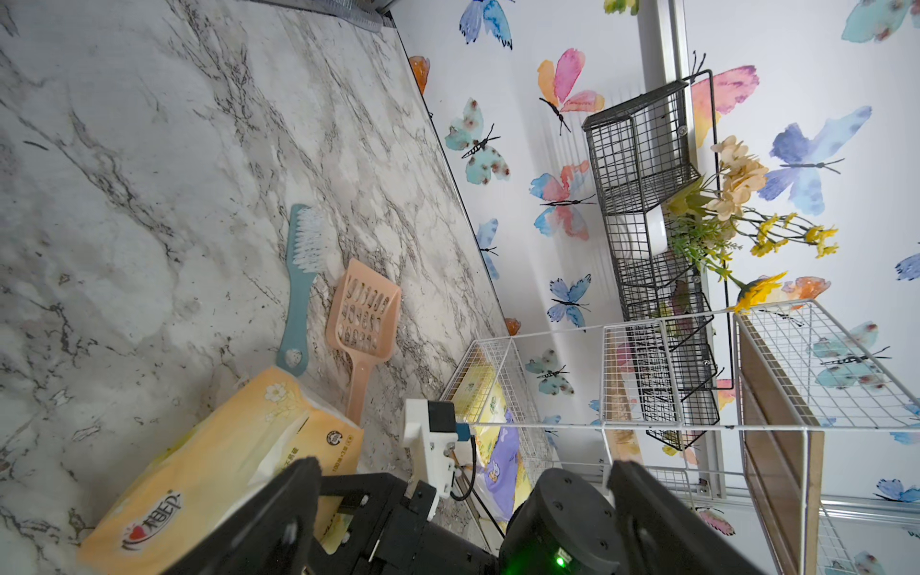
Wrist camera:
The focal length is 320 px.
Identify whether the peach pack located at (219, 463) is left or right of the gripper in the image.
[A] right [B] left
[B]
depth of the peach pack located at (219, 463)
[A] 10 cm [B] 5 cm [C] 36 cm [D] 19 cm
[D]
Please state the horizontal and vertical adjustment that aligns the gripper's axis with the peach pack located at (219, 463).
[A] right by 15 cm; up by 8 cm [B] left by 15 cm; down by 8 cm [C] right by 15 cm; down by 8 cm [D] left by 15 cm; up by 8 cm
[B]
